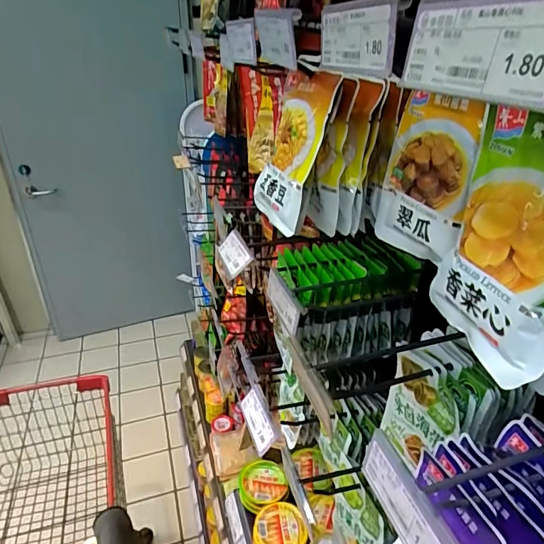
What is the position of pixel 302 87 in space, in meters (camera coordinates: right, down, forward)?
(0.031, -0.184, 0.433)

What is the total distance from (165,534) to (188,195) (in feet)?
4.641

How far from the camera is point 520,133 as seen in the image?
25.5 centimetres

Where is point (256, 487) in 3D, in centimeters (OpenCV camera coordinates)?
(-3.0, 42.4, 85.1)

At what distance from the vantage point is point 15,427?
3.920ft

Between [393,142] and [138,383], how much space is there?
2077 mm

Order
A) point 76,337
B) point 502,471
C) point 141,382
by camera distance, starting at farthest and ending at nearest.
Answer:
point 76,337 → point 141,382 → point 502,471

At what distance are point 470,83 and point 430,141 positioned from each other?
17.2cm

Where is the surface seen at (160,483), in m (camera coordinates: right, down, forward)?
(-0.447, 0.851, 1.743)

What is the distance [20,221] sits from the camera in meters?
2.147

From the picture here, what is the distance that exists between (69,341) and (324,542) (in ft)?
6.846

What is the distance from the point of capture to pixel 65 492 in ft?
4.179

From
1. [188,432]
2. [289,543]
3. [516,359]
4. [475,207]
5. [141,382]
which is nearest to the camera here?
[516,359]

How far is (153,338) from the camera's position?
8.114ft

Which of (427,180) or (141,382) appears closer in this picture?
(427,180)

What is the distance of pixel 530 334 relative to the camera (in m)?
0.235

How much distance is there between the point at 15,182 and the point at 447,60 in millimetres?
2205

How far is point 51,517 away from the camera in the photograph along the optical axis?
1.252 m

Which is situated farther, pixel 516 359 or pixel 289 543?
pixel 289 543

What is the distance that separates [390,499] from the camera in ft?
1.045

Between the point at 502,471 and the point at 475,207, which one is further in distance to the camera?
the point at 502,471

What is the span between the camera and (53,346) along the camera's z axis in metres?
2.376

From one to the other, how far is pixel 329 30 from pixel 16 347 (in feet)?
8.417
